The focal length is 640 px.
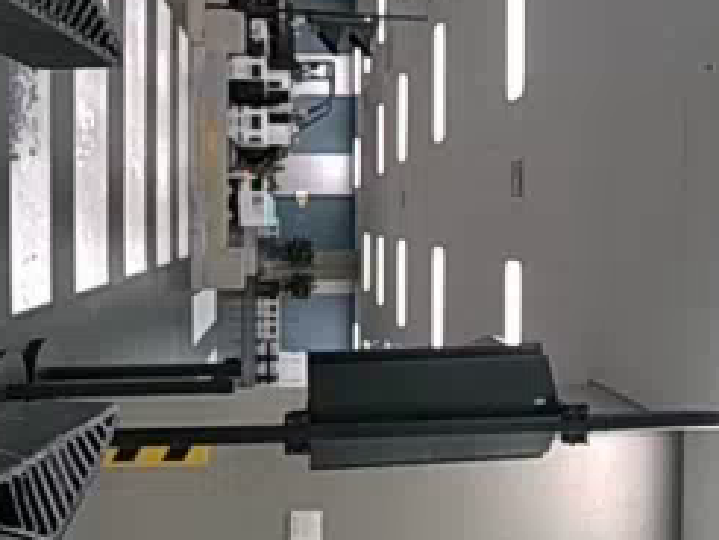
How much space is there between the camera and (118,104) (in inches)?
151.68

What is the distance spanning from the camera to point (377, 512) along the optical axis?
99.14 inches

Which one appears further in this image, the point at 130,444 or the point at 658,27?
the point at 658,27

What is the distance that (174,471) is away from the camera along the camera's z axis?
7.957 feet

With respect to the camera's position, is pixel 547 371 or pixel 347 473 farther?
pixel 347 473

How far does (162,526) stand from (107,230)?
74.32 inches

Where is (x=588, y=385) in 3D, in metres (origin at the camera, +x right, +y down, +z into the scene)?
(1.182, 0.598, 3.340)

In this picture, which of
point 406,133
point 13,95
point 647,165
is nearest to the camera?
point 13,95

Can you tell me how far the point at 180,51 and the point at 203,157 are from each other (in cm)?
146.5

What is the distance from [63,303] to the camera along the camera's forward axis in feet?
9.894

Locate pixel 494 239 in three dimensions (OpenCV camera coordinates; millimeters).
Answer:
(1066, -249, 5054)

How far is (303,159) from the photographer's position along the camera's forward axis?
39.311 ft

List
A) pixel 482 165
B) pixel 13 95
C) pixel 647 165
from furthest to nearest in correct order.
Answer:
pixel 482 165 → pixel 647 165 → pixel 13 95

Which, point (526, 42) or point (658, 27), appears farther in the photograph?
point (526, 42)

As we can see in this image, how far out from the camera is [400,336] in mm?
8716

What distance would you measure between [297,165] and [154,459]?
9.970 m

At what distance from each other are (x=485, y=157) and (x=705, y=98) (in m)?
2.890

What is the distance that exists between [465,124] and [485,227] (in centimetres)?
118.9

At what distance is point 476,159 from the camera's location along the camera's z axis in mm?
5538

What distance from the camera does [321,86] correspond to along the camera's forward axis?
1201.2cm

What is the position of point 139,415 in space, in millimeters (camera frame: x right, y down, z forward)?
(-924, 608, 2676)

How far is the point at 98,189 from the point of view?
11.501ft

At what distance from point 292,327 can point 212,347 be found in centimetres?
397.8
